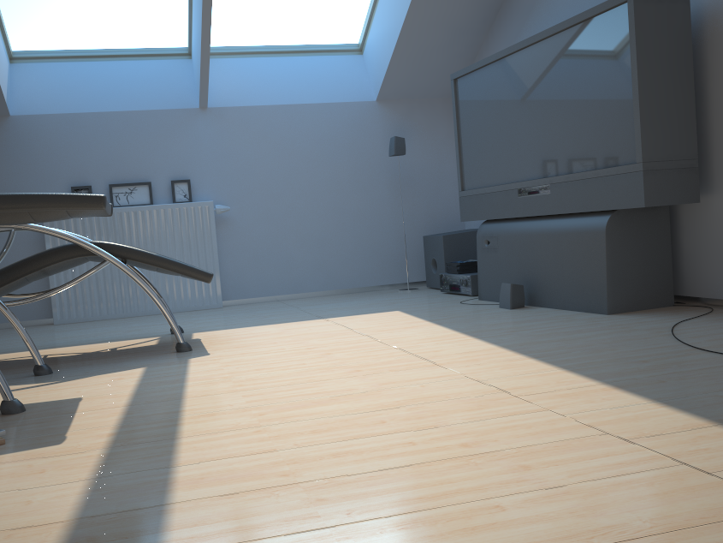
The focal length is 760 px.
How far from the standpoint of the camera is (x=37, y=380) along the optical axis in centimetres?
300

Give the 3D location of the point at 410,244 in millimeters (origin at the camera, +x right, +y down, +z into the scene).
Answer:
(392, -218, 6156)

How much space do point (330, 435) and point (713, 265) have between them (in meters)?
2.50

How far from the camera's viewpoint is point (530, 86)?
4.15m

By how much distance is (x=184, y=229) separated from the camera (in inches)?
218

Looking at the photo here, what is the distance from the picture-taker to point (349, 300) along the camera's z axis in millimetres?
5456

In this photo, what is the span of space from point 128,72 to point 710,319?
4.39 m

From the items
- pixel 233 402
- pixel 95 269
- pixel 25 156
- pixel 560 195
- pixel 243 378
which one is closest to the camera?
pixel 233 402

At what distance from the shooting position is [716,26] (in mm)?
3470

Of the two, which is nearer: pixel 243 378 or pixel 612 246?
pixel 243 378

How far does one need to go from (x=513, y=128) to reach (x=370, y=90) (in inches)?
79.3

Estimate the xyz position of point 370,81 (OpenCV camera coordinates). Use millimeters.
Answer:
(67, -1524, 6125)

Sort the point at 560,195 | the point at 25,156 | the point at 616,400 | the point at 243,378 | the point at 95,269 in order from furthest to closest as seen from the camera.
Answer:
the point at 25,156
the point at 560,195
the point at 95,269
the point at 243,378
the point at 616,400

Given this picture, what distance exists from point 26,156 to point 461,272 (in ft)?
10.4

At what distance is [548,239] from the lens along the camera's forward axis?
4.06 metres

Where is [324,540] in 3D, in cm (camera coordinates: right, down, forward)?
(-6, 44, 123)

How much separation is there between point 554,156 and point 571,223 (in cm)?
39

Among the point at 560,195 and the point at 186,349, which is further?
the point at 560,195

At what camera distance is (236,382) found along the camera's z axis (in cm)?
265

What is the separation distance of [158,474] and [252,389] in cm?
86

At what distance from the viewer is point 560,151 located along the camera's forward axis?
13.0ft

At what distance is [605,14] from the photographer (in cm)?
356

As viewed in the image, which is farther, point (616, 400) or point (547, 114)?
point (547, 114)
